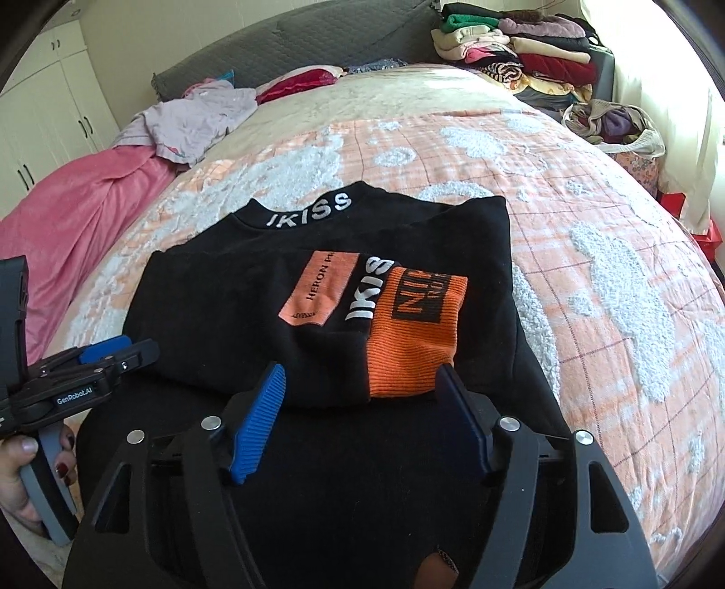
At what distance from the camera does the spot at <189, 372> appear? Answer: 0.166 m
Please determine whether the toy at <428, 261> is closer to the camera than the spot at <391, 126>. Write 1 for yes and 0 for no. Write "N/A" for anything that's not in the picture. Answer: N/A
Measured from the camera, is the spot at <188, 260> farther than the spot at <380, 521>? Write 1 for yes and 0 for no. Answer: 1
